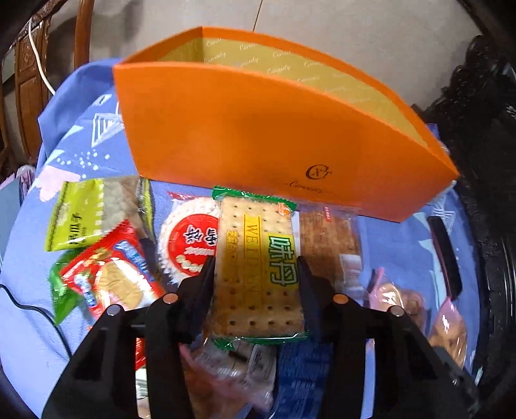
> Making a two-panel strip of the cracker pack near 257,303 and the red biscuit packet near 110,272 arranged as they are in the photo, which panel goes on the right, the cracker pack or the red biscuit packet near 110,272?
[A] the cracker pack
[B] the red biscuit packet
A
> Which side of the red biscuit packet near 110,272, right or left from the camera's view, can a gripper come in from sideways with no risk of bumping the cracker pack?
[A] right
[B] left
B
